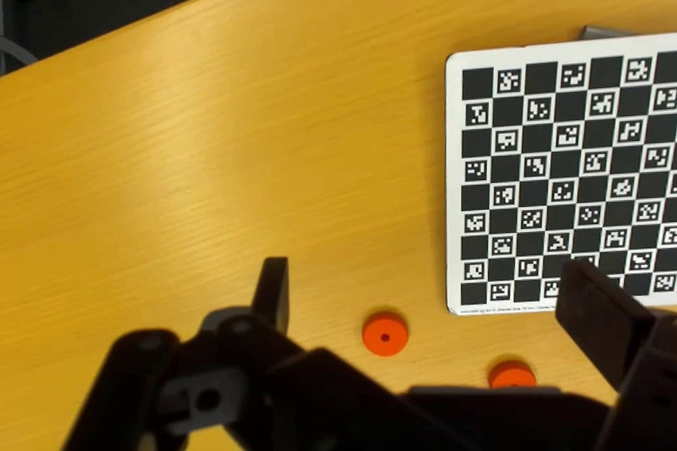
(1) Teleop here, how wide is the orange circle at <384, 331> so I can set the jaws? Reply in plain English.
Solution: The true width of the orange circle at <384, 331> is 37 millimetres.
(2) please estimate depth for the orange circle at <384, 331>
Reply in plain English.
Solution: Measured from the camera, the orange circle at <384, 331> is 401 millimetres away.
